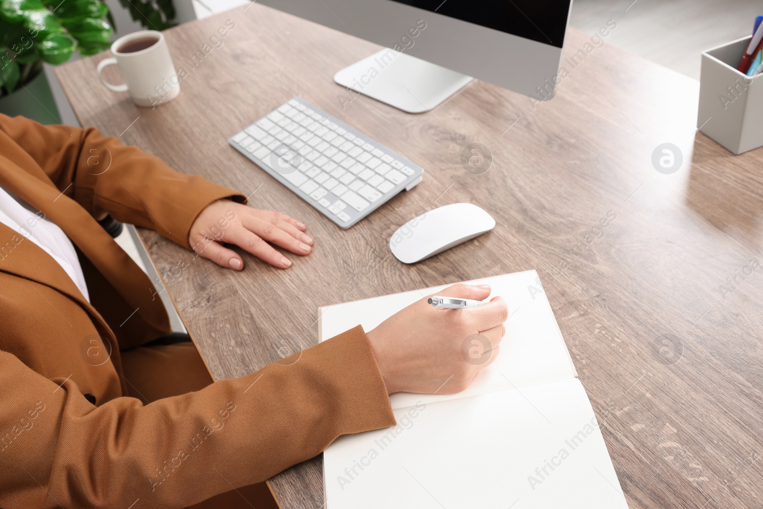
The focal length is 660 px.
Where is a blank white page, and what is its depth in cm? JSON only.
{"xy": [518, 343], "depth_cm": 58.8}
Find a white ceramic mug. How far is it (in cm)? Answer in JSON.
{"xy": [144, 69], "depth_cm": 89.7}
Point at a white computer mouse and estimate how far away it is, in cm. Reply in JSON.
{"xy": [438, 231], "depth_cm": 67.5}
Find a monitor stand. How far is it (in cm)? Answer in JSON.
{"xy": [400, 81], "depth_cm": 89.3}
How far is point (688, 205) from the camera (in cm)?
66.9
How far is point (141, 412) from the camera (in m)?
0.57
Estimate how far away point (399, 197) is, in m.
0.74
